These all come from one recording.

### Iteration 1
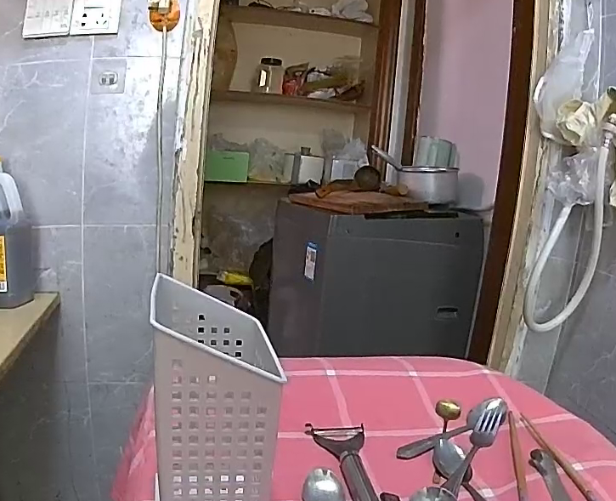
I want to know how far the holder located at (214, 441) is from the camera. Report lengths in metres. about 0.28 m
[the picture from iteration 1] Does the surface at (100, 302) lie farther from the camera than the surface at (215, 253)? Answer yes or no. no

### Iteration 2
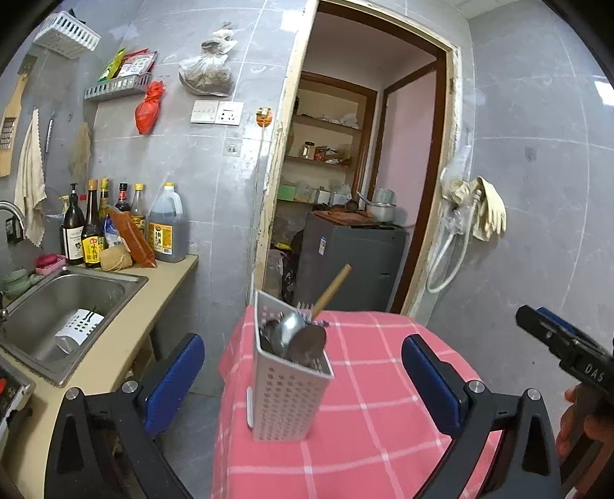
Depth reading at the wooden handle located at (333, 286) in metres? about 0.29 m
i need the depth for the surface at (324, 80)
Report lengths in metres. about 1.72 m
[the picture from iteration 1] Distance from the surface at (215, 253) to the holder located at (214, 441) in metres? about 1.91 m
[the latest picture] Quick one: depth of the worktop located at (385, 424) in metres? about 0.28 m
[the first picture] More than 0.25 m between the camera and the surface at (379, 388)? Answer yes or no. yes
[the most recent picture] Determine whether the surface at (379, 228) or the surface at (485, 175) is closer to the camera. the surface at (485, 175)
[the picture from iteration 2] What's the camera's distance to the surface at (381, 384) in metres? about 0.37 m
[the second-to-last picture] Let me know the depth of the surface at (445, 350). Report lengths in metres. about 1.50 m
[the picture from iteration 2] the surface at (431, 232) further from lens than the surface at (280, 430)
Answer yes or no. yes
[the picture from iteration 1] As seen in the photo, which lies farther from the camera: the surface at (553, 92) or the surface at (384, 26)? the surface at (384, 26)
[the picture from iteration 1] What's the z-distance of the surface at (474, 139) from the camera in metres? about 1.61 m
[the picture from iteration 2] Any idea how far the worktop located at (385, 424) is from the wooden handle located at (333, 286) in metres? about 0.23 m
